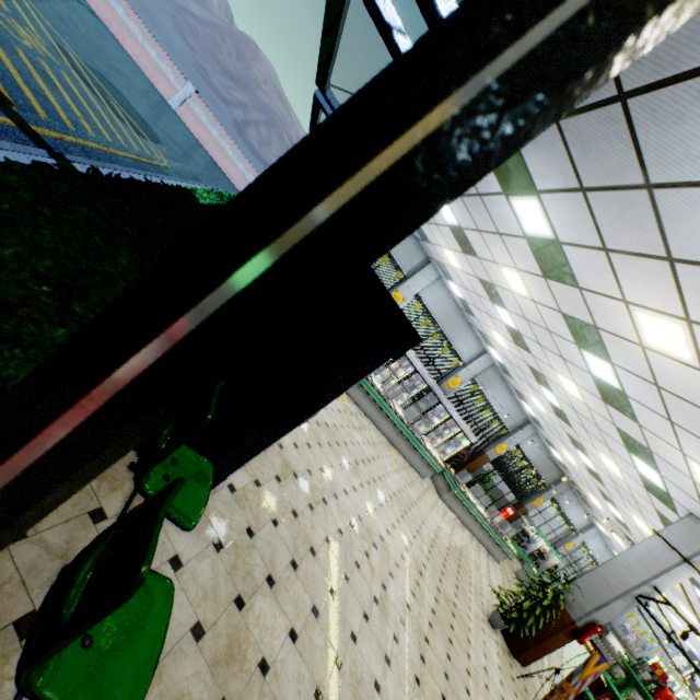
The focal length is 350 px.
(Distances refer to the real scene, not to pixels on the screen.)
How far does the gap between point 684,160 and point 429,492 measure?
10.4 m

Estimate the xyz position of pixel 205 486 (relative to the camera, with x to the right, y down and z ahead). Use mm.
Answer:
(-989, 929, 2389)

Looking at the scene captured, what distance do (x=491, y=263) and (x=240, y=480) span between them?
7.46 meters

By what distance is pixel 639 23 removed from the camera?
206 mm

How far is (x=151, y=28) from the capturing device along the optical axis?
59.3 metres

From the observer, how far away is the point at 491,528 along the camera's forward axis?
13.1 meters

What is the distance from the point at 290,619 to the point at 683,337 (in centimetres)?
548

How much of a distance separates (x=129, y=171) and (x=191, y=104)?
606 inches

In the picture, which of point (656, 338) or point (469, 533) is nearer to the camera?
point (656, 338)

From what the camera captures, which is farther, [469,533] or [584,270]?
[469,533]

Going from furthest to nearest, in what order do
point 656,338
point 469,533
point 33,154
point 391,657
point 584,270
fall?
point 469,533 → point 584,270 → point 656,338 → point 33,154 → point 391,657

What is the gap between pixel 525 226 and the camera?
5.98 meters

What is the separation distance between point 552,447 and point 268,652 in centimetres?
1822

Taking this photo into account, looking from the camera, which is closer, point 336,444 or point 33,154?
point 33,154

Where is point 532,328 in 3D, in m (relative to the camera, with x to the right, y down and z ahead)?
(4.64, -0.54, 8.91)

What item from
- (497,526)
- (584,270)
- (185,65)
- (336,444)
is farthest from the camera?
(185,65)

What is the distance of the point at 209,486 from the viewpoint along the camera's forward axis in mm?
2424

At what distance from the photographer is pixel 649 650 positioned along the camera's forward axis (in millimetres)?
23844

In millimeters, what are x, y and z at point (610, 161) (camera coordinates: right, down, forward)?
(2716, -1965, 3645)

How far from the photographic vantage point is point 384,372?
1482 centimetres

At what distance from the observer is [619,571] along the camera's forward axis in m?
7.70

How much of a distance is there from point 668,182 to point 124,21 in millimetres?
23560

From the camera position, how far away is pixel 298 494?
14.4 feet
